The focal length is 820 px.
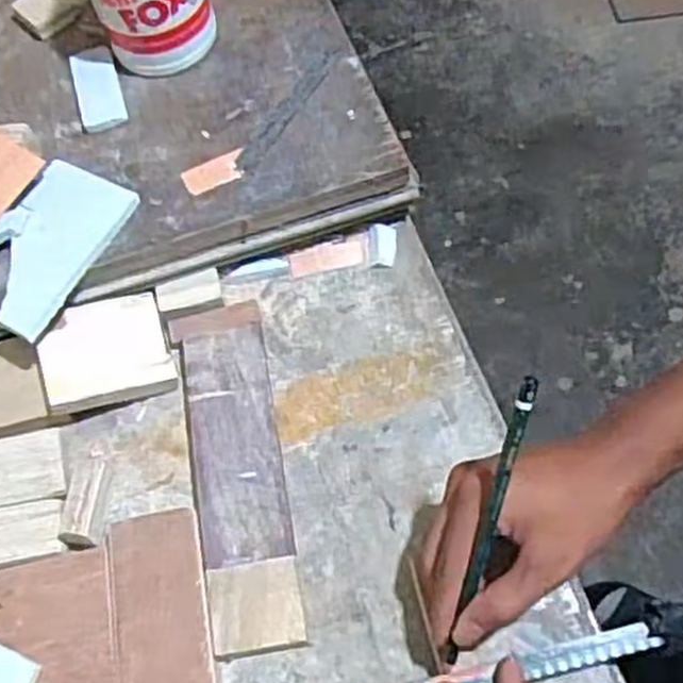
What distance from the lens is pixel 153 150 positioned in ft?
1.81

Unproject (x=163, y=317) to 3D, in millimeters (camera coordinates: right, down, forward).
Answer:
(-118, -16, 533)

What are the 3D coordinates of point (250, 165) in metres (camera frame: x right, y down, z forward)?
(-0.061, -0.118, 0.541)

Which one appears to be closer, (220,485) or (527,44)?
(220,485)

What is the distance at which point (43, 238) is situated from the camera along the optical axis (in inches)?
20.21

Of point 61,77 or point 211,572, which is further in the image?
point 61,77

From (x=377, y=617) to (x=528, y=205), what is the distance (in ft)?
3.91

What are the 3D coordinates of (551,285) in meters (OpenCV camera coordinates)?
(0.369, -0.100, 1.453)

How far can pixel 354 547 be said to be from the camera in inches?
18.78

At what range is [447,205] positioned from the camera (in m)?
1.54

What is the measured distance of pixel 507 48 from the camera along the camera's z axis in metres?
1.71

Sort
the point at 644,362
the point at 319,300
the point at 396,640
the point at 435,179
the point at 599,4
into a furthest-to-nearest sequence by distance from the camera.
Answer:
the point at 599,4 → the point at 435,179 → the point at 644,362 → the point at 319,300 → the point at 396,640

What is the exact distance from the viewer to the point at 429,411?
1.673ft

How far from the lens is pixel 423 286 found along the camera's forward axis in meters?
0.55

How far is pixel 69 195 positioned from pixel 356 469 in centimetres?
25.8

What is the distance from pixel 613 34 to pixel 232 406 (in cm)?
151.8

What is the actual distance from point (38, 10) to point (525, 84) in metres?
1.26

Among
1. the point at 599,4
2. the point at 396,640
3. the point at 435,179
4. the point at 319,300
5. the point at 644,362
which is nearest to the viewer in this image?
the point at 396,640

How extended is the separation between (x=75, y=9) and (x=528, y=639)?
538 mm

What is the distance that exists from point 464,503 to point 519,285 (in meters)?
1.10

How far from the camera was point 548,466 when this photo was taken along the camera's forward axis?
0.40 meters

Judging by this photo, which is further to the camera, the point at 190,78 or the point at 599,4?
the point at 599,4

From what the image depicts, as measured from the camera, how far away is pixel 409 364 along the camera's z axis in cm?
52.6
